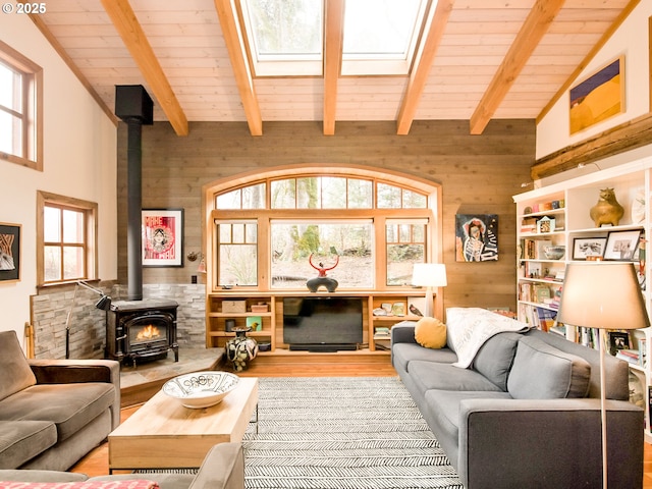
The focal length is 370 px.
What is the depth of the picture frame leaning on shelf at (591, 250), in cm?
352.1
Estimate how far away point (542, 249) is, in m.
4.371
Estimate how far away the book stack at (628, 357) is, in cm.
301.6
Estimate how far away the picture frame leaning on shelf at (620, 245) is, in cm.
319.3
